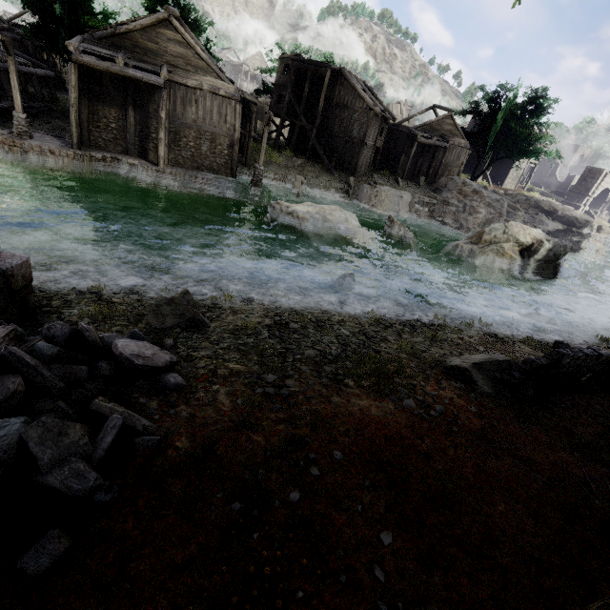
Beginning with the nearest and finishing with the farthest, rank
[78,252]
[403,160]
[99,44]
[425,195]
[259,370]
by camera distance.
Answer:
[259,370] → [78,252] → [99,44] → [425,195] → [403,160]

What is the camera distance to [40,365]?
3.47 meters

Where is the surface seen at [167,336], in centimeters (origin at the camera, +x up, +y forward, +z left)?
(-58, 552, 249)

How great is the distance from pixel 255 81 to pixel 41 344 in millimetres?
80505

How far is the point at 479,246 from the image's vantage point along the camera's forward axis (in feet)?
59.8

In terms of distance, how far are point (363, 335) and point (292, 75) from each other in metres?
36.1

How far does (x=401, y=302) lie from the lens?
11.1 m

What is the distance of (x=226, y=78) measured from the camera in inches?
827

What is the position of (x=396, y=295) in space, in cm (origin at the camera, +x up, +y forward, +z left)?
(36, 1209, -361)

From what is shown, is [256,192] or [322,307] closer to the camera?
[322,307]

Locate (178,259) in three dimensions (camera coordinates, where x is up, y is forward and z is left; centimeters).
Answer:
(169, 1139, 472)

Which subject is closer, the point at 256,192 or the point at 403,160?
the point at 256,192

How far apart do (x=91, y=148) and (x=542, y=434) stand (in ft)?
87.4

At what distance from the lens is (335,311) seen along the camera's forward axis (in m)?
8.91

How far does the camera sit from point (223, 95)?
21.3m

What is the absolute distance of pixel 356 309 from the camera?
373 inches

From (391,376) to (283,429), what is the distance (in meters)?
2.57

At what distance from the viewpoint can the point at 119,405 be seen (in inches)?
139

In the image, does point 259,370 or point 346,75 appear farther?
point 346,75

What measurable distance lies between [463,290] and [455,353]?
10493 mm

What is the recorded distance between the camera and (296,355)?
5852 millimetres

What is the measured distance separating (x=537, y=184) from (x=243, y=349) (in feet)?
251

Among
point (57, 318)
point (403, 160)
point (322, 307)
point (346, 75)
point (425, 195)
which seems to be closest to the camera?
point (57, 318)
